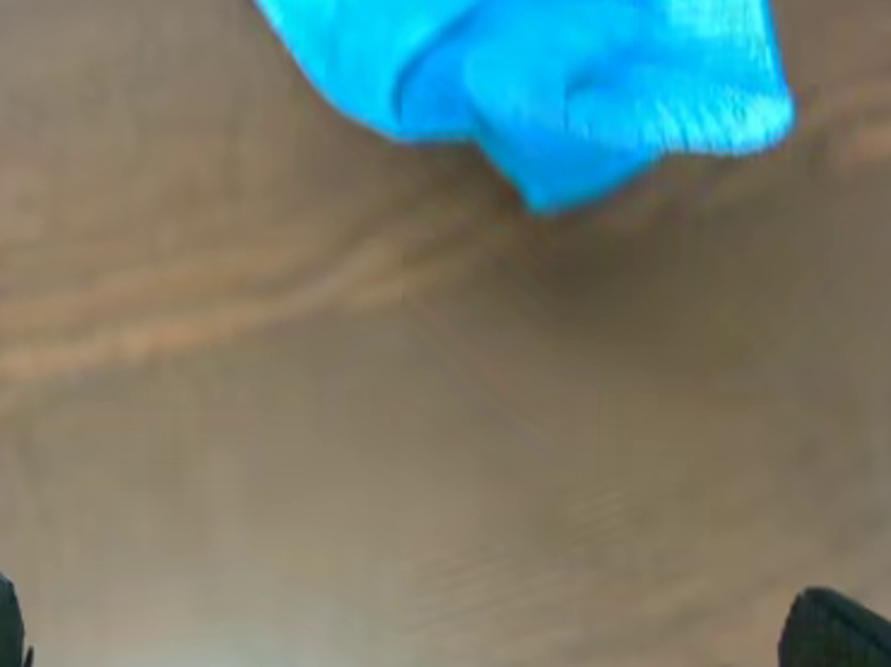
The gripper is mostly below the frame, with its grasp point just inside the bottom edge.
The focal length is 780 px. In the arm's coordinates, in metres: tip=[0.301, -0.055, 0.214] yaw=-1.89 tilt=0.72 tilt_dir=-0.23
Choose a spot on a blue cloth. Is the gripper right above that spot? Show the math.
Blue cloth: pixel (564, 46)
Spot straight below the gripper: (440, 608)
Offset right in the image ~ 0.052 m
Offset up in the image ~ 0.211 m
Image right, in the arm's axes = (cos(yaw), sin(yaw)) = (cos(-1.89), sin(-1.89)) = (-0.314, -0.949)
Image up, in the arm's axes = (-sin(yaw), cos(yaw)) = (0.949, -0.314)
Move = offset right * image right + offset up * image up = 0.052 * (-0.314, -0.949) + 0.211 * (0.949, -0.314) = (0.184, -0.116) m
Goal = tip + move = (0.301, -0.055) + (0.184, -0.116) = (0.485, -0.171) m
Length of the move = sqrt(0.184**2 + (-0.116)**2) = 0.218 m
Lined up (within 0.02 m)? 0.218 >= 0.02, so no
